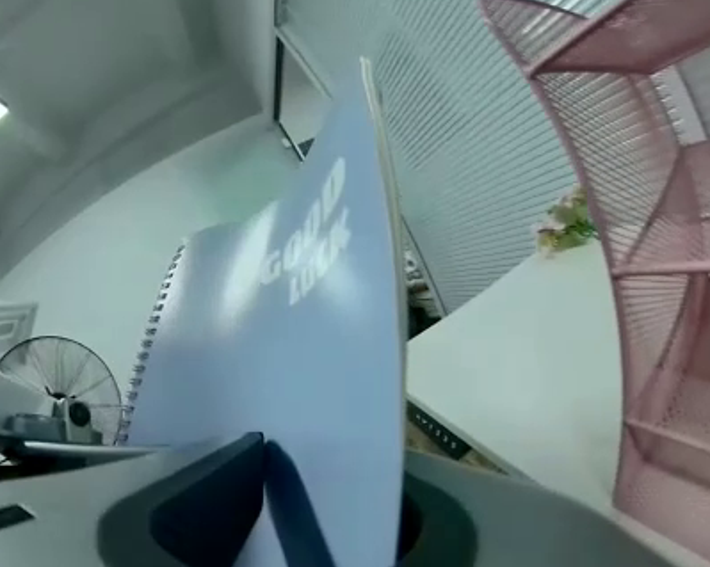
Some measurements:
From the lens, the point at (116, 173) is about 1.70 meters away.
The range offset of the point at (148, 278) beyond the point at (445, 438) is 1.40 meters.
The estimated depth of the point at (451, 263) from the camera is 1.14 meters.
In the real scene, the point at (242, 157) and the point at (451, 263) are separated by 1.77 meters, point to point.
